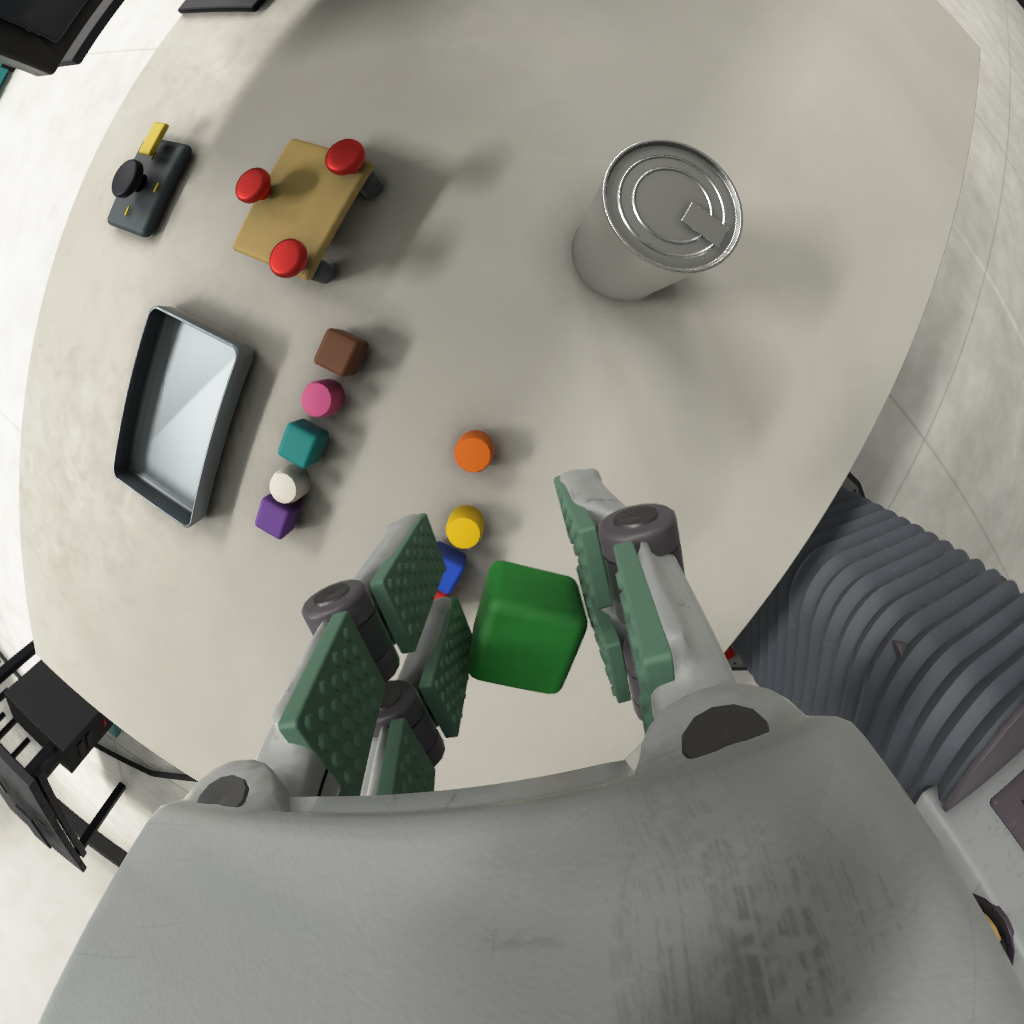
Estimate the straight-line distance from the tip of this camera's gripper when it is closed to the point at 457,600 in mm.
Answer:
26

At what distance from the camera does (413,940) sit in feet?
0.069

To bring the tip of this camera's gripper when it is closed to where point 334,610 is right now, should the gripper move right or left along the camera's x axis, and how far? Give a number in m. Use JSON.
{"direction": "left", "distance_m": 0.036}

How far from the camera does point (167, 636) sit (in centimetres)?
42.6

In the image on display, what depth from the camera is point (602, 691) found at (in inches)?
17.14

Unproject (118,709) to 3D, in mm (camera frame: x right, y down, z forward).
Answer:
(-634, 318, 484)

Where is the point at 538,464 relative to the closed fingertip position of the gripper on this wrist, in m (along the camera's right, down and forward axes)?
(0.021, -0.061, 0.232)

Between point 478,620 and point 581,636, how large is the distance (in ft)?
0.101

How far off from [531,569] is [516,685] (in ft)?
0.121

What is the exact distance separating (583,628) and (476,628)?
1.26 inches

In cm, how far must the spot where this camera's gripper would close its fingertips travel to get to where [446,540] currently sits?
26.0

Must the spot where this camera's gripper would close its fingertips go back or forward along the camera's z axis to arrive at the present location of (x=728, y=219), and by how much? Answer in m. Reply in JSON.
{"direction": "forward", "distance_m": 0.059}

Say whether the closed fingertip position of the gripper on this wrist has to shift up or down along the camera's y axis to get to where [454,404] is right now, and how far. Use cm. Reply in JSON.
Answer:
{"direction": "up", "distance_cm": 10.7}

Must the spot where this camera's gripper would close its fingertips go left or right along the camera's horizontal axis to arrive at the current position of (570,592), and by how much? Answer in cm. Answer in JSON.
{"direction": "right", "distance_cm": 1.8}

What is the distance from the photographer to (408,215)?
29.4 cm

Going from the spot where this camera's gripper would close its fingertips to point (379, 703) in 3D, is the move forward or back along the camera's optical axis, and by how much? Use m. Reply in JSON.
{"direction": "back", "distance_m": 0.044}

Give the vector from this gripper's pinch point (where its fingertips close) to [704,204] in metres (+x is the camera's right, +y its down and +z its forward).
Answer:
(0.101, -0.184, 0.057)

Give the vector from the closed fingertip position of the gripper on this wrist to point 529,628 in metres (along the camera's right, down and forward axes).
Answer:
(0.005, 0.009, -0.006)

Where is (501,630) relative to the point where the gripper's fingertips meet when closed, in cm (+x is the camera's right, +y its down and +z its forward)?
(-0.3, 0.9, -0.6)

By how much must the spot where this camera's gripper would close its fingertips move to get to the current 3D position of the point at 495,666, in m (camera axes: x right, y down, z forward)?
(-0.004, 0.021, -0.002)
